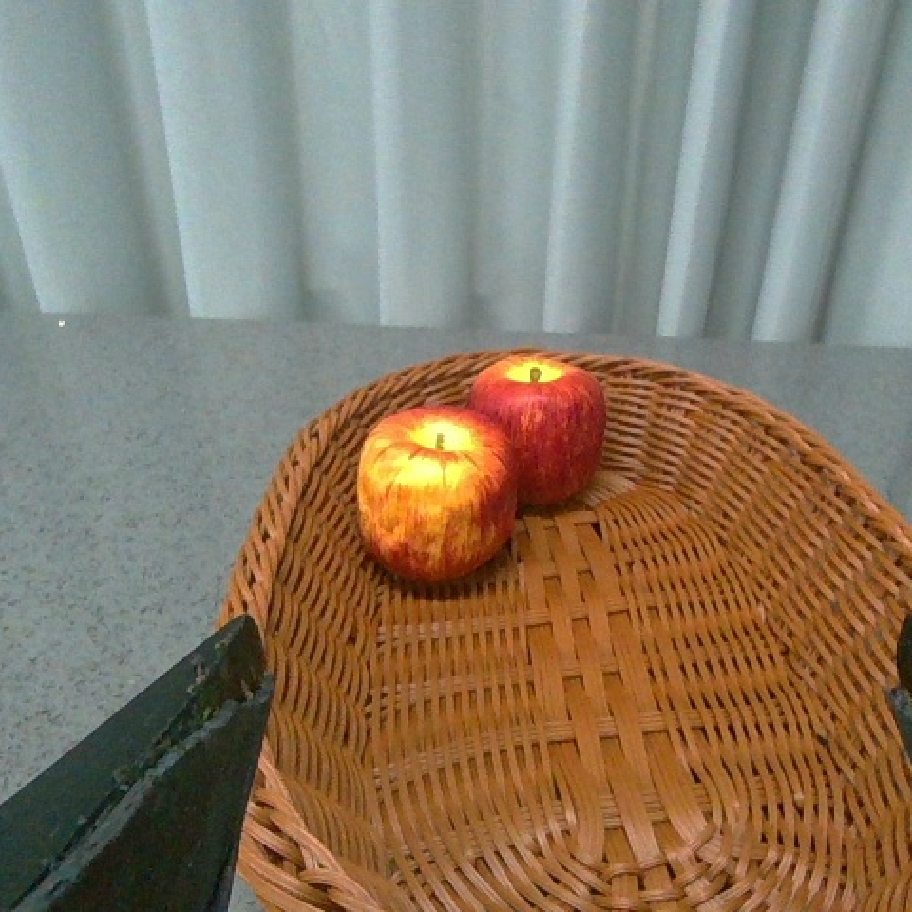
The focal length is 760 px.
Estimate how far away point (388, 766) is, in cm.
24.7
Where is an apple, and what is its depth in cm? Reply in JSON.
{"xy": [548, 403], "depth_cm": 34.1}
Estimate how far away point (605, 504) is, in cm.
38.3
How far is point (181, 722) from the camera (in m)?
0.08
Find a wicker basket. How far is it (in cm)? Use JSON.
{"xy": [637, 717], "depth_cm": 26.8}
